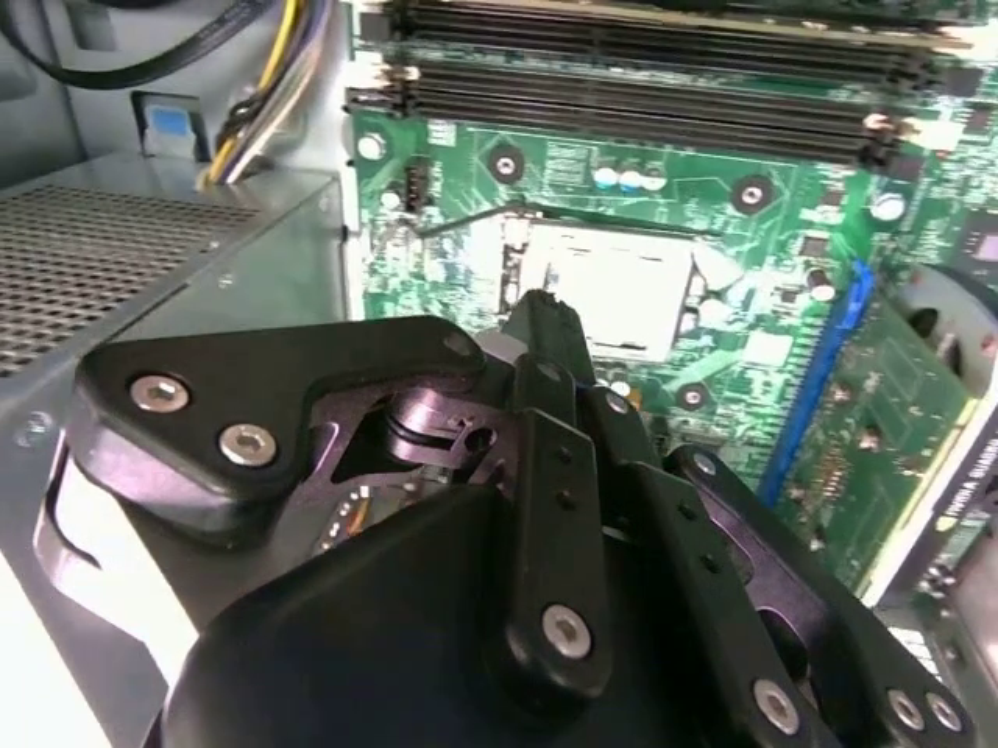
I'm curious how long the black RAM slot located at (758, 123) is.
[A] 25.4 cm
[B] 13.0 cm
[B]
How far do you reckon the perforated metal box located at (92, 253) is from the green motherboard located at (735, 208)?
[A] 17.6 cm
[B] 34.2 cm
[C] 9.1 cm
[A]
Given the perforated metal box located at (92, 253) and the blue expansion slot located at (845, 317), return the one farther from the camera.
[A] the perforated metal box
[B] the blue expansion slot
[B]
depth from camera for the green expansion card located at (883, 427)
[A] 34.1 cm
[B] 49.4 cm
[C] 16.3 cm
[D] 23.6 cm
[C]
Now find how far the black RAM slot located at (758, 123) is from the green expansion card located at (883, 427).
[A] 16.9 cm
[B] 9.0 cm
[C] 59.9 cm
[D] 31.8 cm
[B]
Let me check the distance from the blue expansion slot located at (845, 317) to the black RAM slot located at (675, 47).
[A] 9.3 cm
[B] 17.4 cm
[A]
